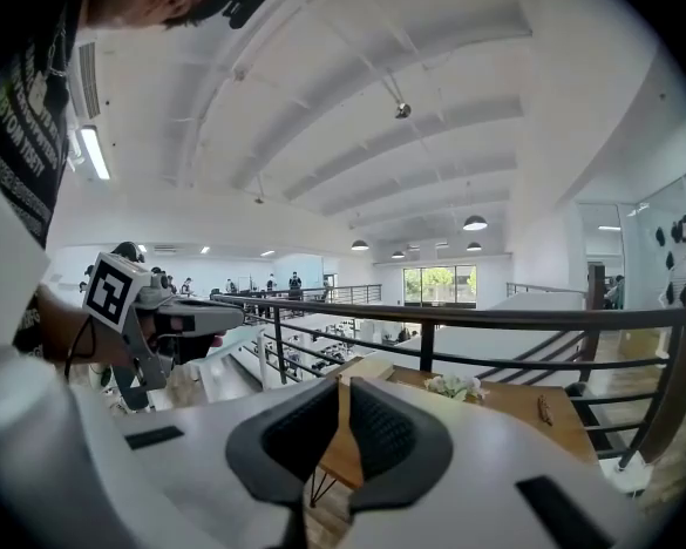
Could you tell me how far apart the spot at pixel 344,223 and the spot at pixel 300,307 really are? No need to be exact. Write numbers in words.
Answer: Eighteen feet
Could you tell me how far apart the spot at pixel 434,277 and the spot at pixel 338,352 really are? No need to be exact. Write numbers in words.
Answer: Fifteen feet
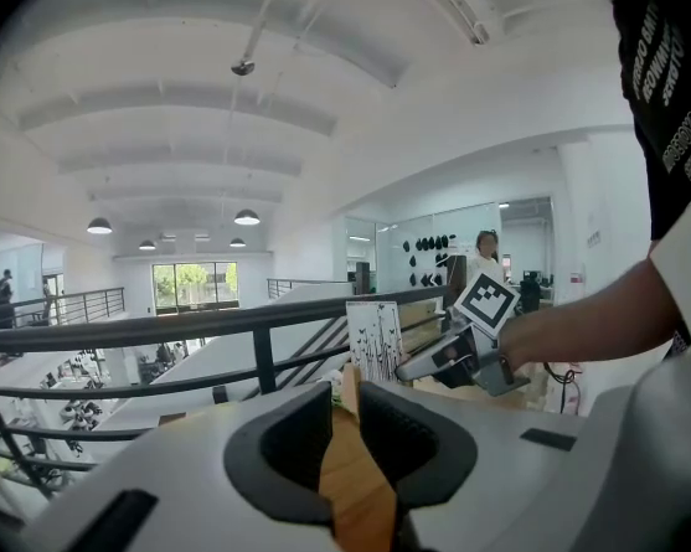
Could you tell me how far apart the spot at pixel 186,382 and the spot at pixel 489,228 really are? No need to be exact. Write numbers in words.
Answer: Thirteen feet
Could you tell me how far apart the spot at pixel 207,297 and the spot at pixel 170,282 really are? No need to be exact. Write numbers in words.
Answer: Five feet
